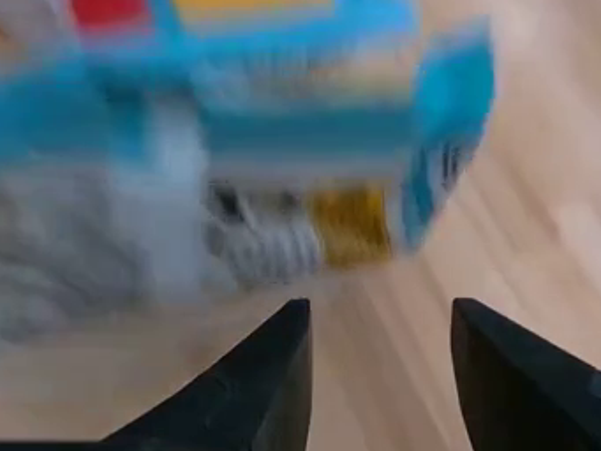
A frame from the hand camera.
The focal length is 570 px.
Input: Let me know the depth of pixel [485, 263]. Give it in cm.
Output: 23.1
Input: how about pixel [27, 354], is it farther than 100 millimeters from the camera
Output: yes
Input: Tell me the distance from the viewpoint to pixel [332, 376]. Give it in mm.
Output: 201
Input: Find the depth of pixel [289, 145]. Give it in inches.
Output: 4.2
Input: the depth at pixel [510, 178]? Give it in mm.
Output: 253
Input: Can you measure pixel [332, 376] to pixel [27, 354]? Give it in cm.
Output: 10.2
